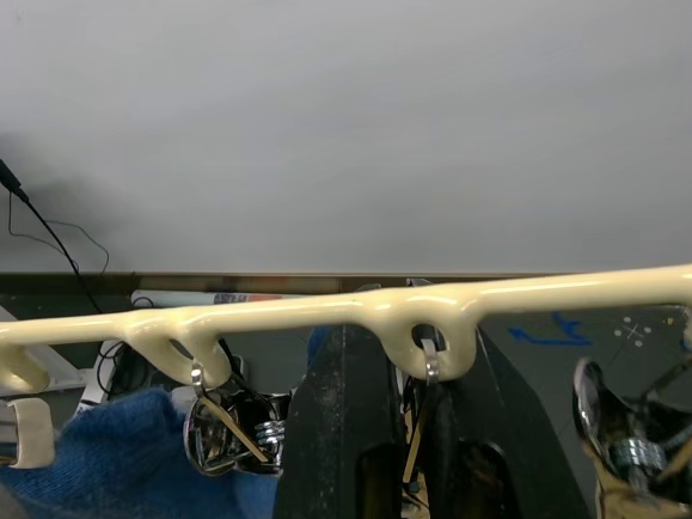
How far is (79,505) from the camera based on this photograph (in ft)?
0.391

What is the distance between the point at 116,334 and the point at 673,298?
80mm

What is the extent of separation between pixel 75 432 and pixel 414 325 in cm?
10.5

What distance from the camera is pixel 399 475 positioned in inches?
2.57

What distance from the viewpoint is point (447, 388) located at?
0.069m

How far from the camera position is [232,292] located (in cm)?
124.6

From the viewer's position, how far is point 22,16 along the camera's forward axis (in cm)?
76.6

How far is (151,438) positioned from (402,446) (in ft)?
0.308

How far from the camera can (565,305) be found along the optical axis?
0.201 ft

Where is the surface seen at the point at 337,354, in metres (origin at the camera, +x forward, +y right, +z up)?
(0.073, -0.001, -0.015)

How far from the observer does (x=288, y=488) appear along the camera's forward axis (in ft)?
0.198

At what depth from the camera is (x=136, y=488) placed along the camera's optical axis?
12.8cm

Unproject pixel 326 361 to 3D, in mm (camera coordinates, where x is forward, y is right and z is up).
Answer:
(73, -3, -16)

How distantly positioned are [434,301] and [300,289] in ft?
3.760

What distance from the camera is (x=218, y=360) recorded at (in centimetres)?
7.8

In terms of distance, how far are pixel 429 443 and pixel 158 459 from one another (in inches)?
3.64

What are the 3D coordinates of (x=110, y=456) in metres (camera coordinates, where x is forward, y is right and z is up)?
(0.125, -0.062, -0.052)
